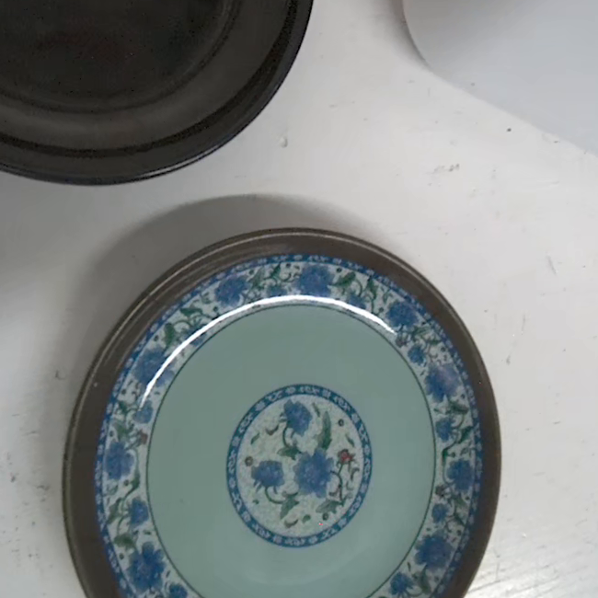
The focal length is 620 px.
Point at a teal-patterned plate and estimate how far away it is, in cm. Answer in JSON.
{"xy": [284, 450], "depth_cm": 21.9}
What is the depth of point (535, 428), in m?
0.259
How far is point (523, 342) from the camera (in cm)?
25.5
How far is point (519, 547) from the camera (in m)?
0.258
